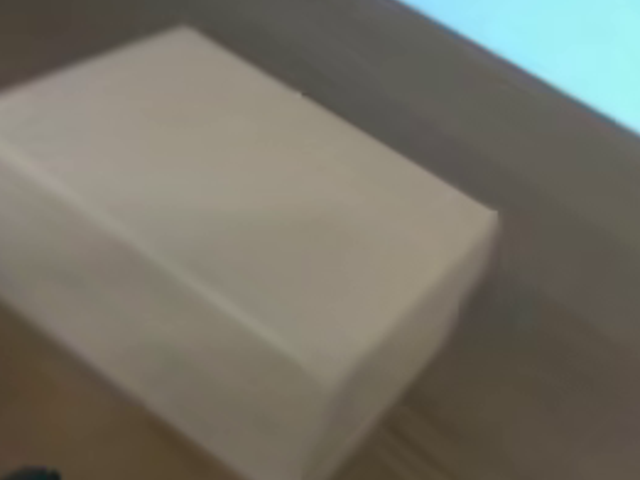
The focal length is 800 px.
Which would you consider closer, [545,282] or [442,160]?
[545,282]

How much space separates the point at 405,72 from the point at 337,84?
0.069 m

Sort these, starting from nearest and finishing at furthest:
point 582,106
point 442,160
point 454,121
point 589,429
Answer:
point 589,429 → point 442,160 → point 454,121 → point 582,106

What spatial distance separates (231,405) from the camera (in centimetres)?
33.3

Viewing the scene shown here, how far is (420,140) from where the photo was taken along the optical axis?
1.904 ft

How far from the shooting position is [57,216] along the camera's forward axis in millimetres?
333

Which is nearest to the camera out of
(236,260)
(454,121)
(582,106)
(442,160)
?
(236,260)

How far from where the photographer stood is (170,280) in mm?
310

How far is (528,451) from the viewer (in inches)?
15.63

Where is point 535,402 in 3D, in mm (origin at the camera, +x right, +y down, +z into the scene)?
(117, 88, 420)

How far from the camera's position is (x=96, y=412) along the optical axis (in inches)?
14.83

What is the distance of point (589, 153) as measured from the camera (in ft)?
2.015

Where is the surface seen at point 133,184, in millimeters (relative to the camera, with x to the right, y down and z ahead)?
(-73, -22, 336)

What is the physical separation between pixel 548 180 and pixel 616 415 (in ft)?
0.686

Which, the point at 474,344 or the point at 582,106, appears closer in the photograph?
the point at 474,344

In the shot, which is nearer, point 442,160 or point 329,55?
point 442,160

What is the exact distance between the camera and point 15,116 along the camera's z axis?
0.354 metres

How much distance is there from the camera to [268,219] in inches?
13.19

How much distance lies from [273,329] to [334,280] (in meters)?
0.036

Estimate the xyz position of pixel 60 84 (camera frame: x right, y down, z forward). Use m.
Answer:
(-0.113, -0.070, 0.375)

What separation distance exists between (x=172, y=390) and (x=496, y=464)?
6.27 inches

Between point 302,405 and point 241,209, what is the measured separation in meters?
0.086

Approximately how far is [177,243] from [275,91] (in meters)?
0.123
